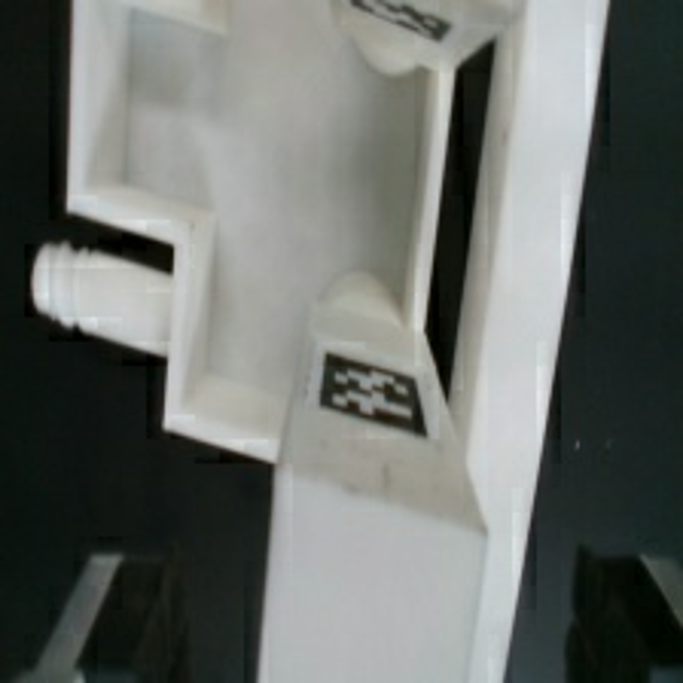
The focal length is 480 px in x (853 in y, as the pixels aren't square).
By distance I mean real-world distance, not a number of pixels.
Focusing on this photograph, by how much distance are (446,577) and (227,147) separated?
0.11 m

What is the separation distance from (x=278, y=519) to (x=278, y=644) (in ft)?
0.04

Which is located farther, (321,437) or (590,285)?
(590,285)

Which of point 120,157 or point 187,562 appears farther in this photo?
point 187,562

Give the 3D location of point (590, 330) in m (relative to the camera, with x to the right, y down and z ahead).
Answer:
(0.081, -0.001, 0.161)

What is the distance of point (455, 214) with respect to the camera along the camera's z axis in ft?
0.52

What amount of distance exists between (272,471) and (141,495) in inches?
1.87

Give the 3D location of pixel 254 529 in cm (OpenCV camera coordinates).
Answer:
(-3.3, 3.9, 17.4)

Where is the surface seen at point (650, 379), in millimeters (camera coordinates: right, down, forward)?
(102, 8, 162)

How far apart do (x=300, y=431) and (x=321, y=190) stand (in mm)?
85

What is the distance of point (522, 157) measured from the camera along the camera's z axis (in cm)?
12.7

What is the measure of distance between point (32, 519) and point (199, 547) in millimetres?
62

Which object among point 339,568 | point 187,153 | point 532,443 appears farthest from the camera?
point 187,153

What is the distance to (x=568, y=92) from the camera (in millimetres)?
124

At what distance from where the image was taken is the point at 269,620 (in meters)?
0.07

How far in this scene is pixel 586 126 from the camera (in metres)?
0.12

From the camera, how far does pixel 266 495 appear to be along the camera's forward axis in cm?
17.2

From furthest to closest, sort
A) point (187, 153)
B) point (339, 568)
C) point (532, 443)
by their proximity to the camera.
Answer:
1. point (187, 153)
2. point (532, 443)
3. point (339, 568)

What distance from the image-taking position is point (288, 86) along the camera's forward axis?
153mm

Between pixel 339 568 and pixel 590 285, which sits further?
pixel 590 285

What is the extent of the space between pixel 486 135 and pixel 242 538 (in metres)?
0.11

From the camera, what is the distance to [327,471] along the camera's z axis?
7.1 centimetres

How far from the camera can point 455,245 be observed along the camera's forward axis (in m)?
0.16
